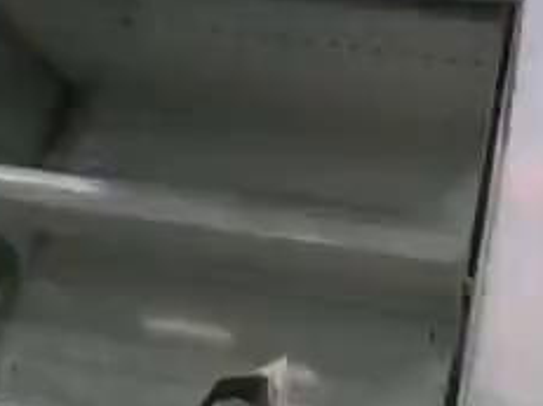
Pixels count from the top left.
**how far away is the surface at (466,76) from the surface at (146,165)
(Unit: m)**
My estimate is 0.722 m.

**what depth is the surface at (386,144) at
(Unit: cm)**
Roughly 161.8 cm.

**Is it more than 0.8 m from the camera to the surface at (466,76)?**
yes

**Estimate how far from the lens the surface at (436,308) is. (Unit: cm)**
Estimated at 145.3 cm.

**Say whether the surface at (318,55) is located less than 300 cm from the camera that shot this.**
yes

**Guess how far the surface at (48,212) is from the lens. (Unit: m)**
Around 1.419 m.

